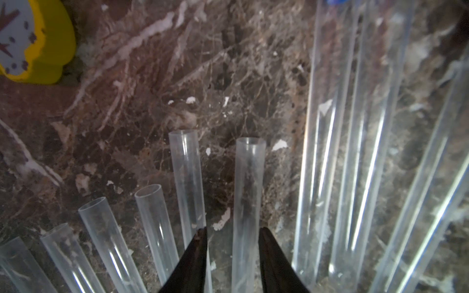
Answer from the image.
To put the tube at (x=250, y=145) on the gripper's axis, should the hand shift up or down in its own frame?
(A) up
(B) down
A
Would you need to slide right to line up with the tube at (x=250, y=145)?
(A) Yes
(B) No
A
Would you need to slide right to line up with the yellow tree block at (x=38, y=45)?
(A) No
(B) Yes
A
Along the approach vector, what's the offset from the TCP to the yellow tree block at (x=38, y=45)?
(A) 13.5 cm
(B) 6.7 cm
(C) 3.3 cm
C
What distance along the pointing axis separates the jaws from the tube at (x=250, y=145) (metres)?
0.020 m
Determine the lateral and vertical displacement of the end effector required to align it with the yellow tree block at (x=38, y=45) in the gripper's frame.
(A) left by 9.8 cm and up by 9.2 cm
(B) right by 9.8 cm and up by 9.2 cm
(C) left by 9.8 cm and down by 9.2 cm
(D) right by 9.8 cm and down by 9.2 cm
A
